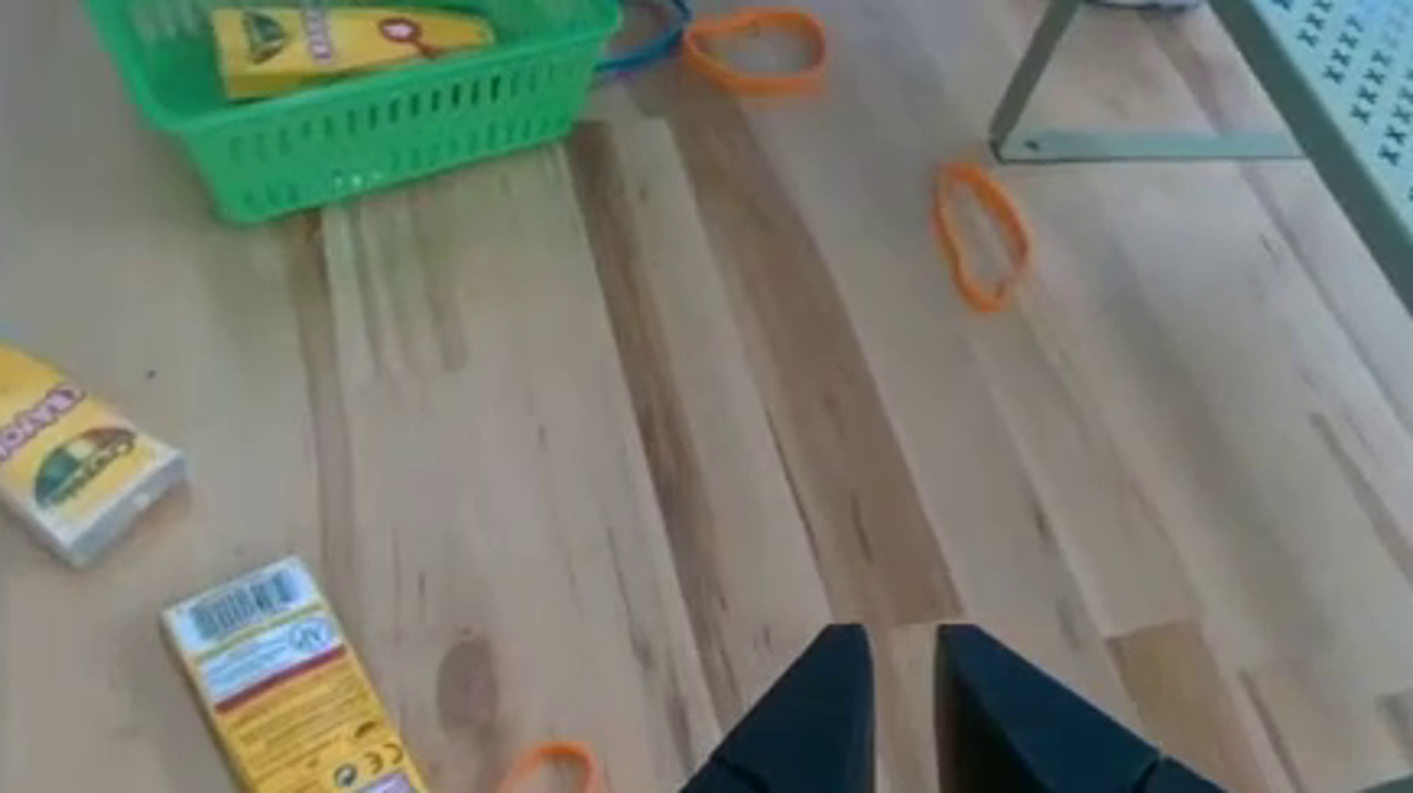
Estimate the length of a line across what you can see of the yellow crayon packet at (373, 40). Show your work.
Physical span ≈ 9.8 cm
Opposite edges: (218, 56), (493, 29)
Span in the image = √((493 - 218)² + (56 - 29)²) = 276 px
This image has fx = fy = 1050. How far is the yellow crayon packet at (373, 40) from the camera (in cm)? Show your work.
Depth = focal length × physical span / span in the image = 1050 × 9.8 / 276 = 37.3 cm
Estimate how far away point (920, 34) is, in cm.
49.5
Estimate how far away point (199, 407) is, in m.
0.317
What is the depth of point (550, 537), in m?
0.323
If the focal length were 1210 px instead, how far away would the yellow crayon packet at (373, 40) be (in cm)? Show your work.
Depth = focal length × physical span / span in the image = 1210 × 9.8 / 276 = 43.0 cm
